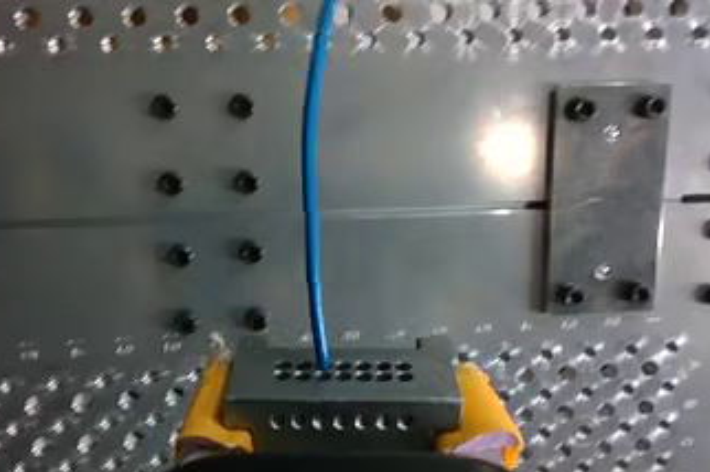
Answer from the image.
<question>The bolted dark plate: how wide? In inches, please. No need to be exact. Reply in plain English.</question>
<answer>Width-wise, the bolted dark plate comes in at 2 inches.</answer>
<question>How long is the bolted dark plate, as best you can tell? In inches, please. No need to be exact. Reply in plain English.</question>
<answer>From one end to the other, the bolted dark plate is roughly 4 inches.</answer>
<question>Work out how far the table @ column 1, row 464 is from the camera's viewpoint. In inches, please. No need to be exact. Reply in plain English.</question>
<answer>Relative to the camera, the table sits at a depth of 12 inches.</answer>
<question>How much is the distance from the bolted dark plate @ column 603, row 199 to the table? In inches, please. No need to be exact. Reply in plain English.</question>
<answer>Straight-line distance, the bolted dark plate to the table: 11 inches.</answer>
